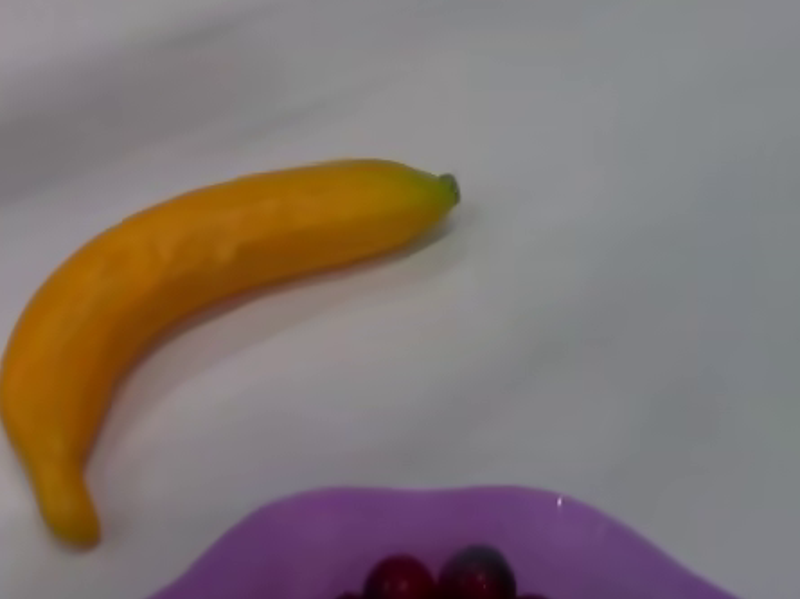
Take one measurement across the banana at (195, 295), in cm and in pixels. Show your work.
Real size ≈ 15.7 cm
Opposite edges: (18, 458), (343, 160)
Size in the image = sqrt((343 - 18)^2 + (458 - 160)^2) = 441 px
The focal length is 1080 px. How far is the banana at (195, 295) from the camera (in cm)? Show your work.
Distance = focal length * real size / size in the image = 1080 * 15.7 / 441 = 38.4 cm
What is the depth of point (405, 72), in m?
0.496
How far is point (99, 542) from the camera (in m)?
0.336
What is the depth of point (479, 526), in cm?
33.8
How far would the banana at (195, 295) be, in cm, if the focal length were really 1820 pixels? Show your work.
Distance = focal length * real size / size in the image = 1820 * 15.7 / 441 = 64.8 cm
